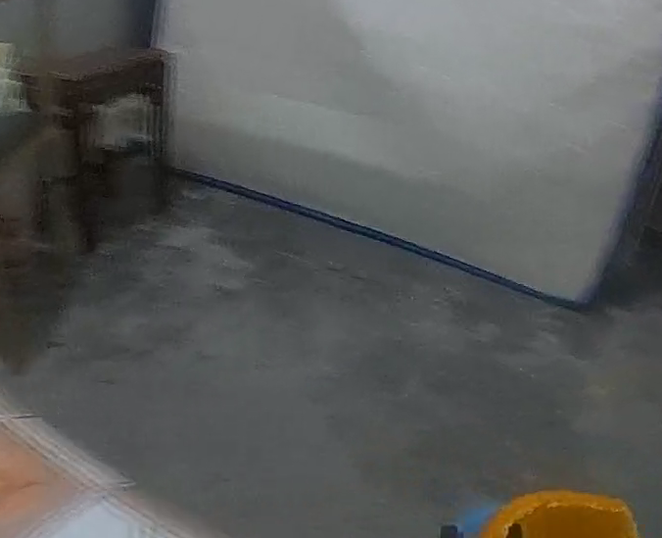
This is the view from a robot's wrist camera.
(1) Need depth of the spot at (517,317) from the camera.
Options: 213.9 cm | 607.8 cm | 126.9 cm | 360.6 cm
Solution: 126.9 cm
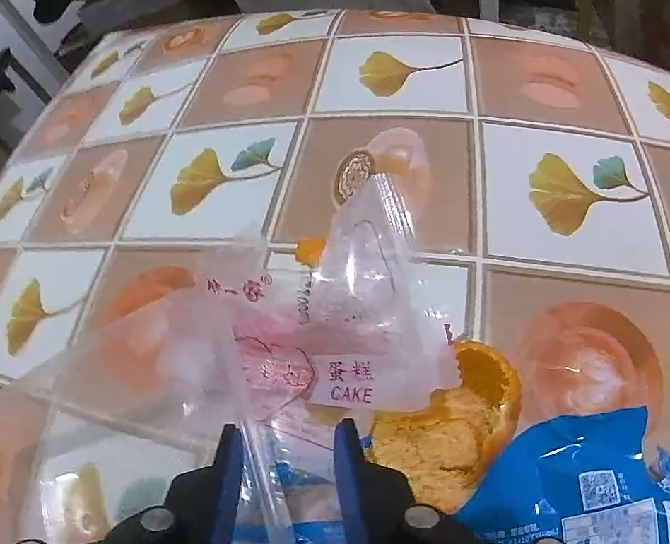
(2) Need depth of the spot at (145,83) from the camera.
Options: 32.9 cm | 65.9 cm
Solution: 32.9 cm
